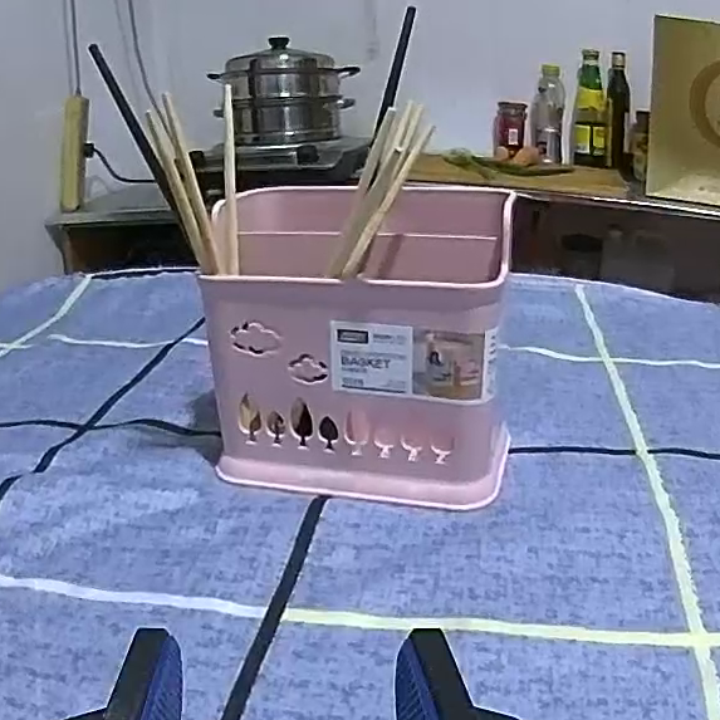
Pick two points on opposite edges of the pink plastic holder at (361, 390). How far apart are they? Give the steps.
Actual span ≈ 13.8 cm
Edges: (209, 343), (495, 348)
Span in pixels = √((495 − 209)² + (348 − 343)²) = 286 px
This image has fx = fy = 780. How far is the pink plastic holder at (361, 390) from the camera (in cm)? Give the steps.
Depth = focal length × actual span ÷ span in pixels = 780 × 13.8 ÷ 286 = 37.6 cm
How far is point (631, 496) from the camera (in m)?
0.352
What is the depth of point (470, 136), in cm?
158.1
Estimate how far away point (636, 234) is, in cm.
143.7
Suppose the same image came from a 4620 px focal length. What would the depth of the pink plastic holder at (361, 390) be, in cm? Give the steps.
Depth = focal length × actual span ÷ span in pixels = 4620 × 13.8 ÷ 286 = 222.9 cm
